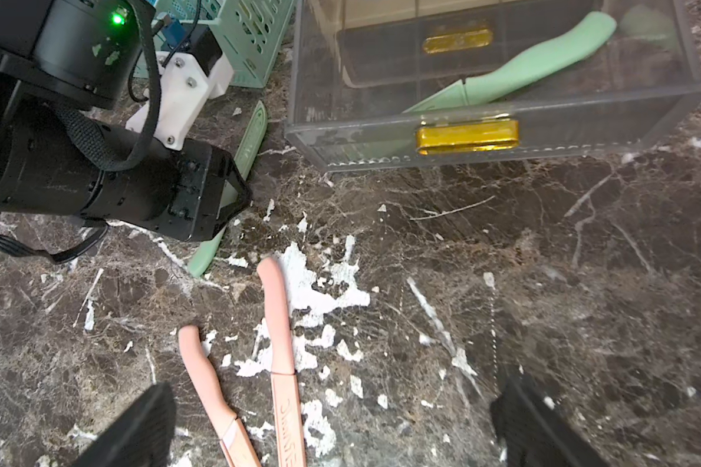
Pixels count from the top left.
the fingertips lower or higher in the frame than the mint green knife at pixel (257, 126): lower
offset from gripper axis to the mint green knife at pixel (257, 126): 8.0 cm left, then 4.3 cm down
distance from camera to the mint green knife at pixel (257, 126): 39.9 cm
